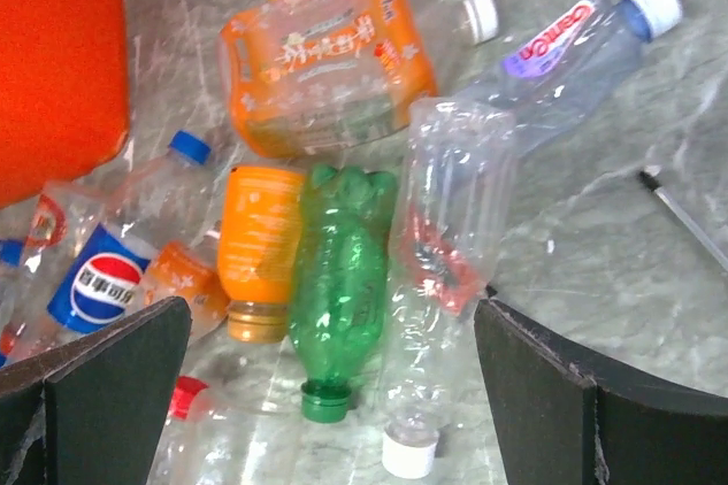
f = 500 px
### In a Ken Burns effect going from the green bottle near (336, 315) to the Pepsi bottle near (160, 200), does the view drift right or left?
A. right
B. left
B

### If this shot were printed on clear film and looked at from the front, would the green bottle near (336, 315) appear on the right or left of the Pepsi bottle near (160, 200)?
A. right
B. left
A

